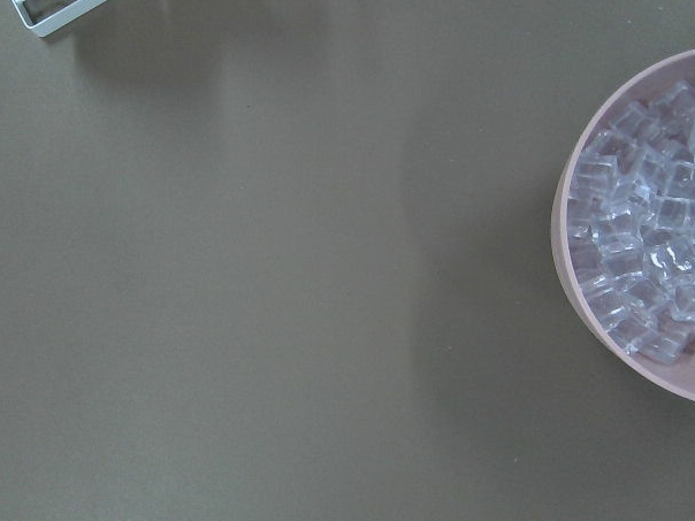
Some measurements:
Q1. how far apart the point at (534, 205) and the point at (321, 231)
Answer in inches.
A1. 6.1in.

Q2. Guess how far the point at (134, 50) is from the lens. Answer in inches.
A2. 15.8in.

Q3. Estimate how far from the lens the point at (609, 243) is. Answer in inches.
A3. 12.8in.

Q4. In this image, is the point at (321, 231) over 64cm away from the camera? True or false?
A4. False.

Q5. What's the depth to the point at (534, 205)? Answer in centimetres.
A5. 38.4cm.

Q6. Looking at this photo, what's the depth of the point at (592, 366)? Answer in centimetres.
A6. 37.5cm.

